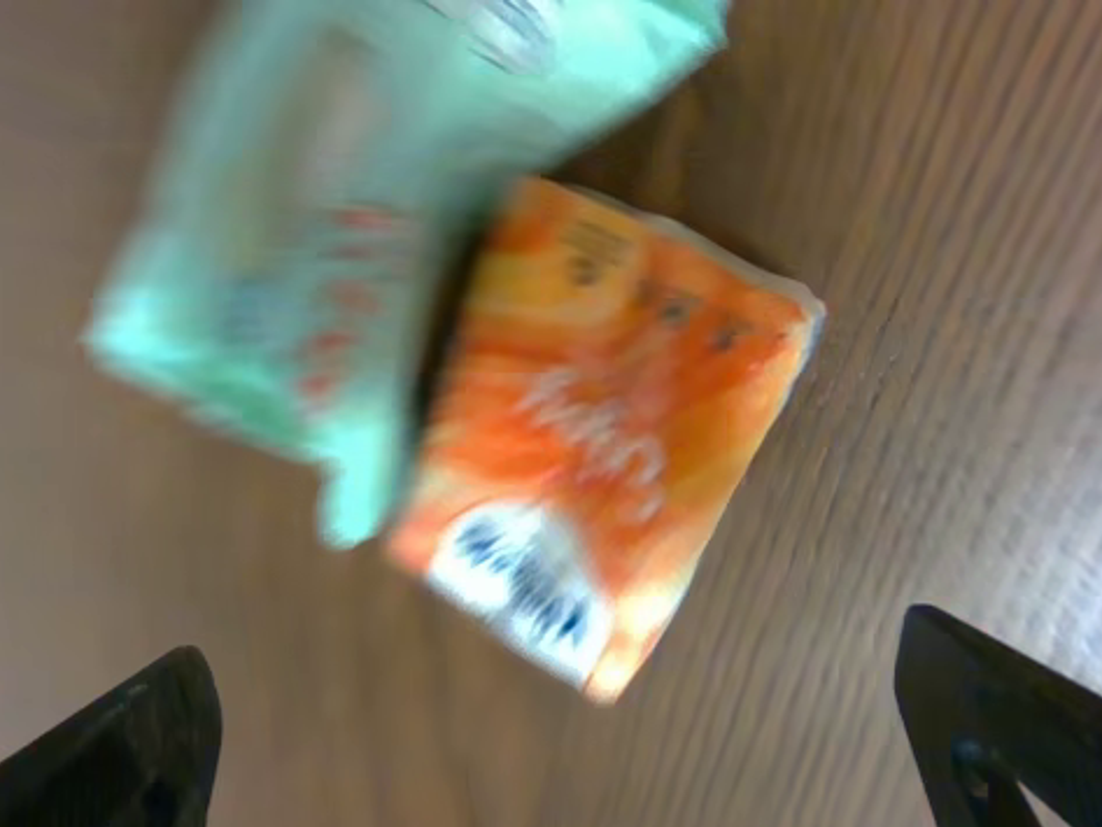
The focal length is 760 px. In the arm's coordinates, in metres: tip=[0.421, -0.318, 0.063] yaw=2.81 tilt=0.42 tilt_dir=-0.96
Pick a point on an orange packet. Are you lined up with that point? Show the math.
Orange packet: pixel (597, 455)
Where the gripper would land: (606, 586)
Error right in the image ≈ -0.002 m
Error up in the image ≈ 0.022 m
Image right, in the arm's axes = (cos(yaw), sin(yaw)) = (cos(2.81), sin(2.81)) = (-0.946, 0.326)
Image up, in the arm's axes = (-sin(yaw), cos(yaw)) = (-0.326, -0.946)
Move = error right × image right + error up × image up = -0.002 × (-0.946, 0.326) + 0.022 × (-0.326, -0.946) = (-0.005, -0.021) m
Target = tip + move = (0.421, -0.318) + (-0.005, -0.021) = (0.416, -0.339) m
Distance to move = √((-0.005)² + (-0.021)²) = 0.022 m
Lined up (within 0.02 m)? 0.022 ≥ 0.02, so no
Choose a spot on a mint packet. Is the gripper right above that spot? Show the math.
Mint packet: pixel (355, 257)
Where the gripper would land: (606, 586)
Error right in the image ≈ -0.044 m
Error up in the image ≈ 0.055 m
Image right, in the arm's axes = (cos(yaw), sin(yaw)) = (cos(2.81), sin(2.81)) = (-0.946, 0.326)
Image up, in the arm's axes = (-sin(yaw), cos(yaw)) = (-0.326, -0.946)
Move = error right × image right + error up × image up = -0.044 × (-0.946, 0.326) + 0.055 × (-0.326, -0.946) = (0.024, -0.066) m
Target = tip + move = (0.421, -0.318) + (0.024, -0.066) = (0.445, -0.384) m
Distance to move = √(0.024² + (-0.066)²) = 0.070 m
Lined up (within 0.02 m)? 0.070 ≥ 0.02, so no
